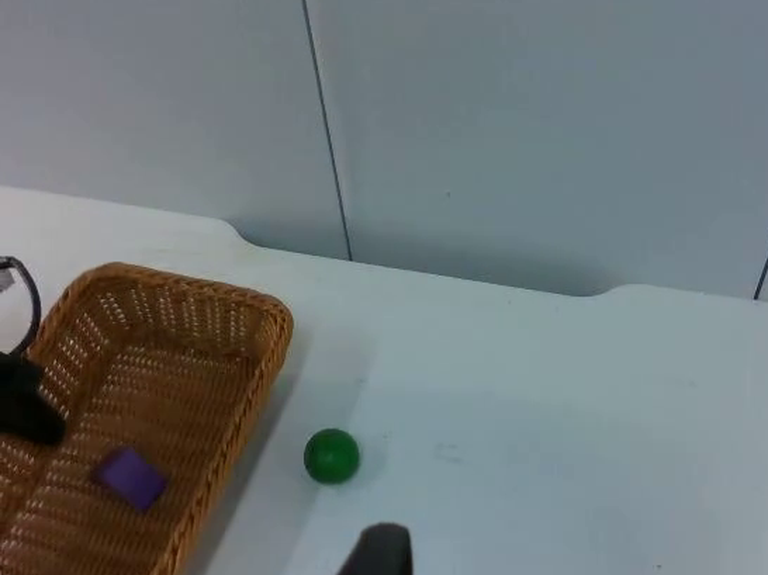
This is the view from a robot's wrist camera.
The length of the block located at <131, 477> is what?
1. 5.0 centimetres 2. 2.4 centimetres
1.
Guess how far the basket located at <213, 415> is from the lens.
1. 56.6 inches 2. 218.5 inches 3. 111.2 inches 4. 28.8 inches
4.
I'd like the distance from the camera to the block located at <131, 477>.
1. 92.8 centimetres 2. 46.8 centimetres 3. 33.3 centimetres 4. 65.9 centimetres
4.
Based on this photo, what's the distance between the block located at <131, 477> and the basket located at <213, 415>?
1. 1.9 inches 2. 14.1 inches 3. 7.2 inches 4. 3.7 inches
4.
